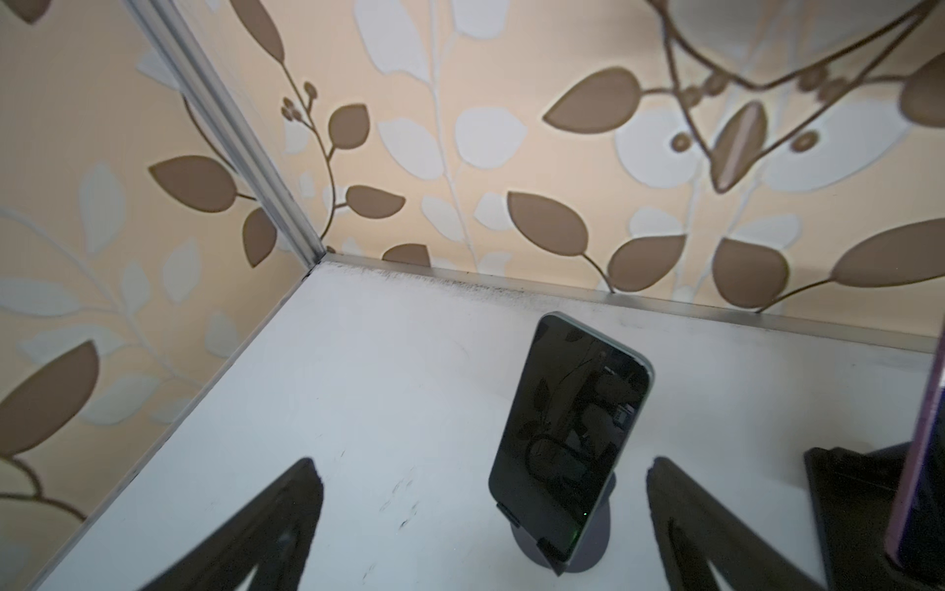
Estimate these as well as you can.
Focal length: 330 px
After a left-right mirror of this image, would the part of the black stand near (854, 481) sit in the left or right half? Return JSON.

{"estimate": "left"}

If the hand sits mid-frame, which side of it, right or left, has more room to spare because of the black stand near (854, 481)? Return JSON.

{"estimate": "left"}

